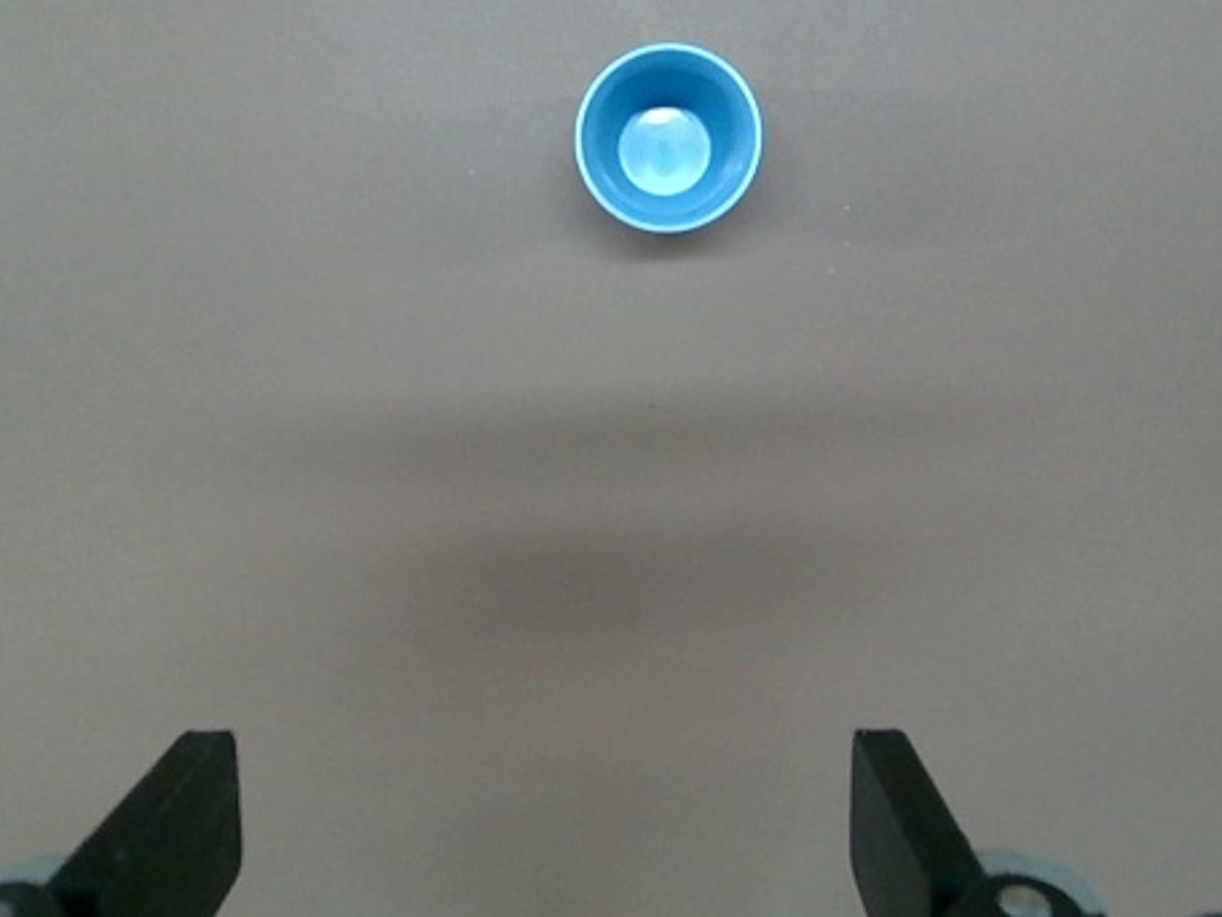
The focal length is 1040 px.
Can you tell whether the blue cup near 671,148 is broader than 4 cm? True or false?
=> True.
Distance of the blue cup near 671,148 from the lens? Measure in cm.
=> Approximately 54 cm.
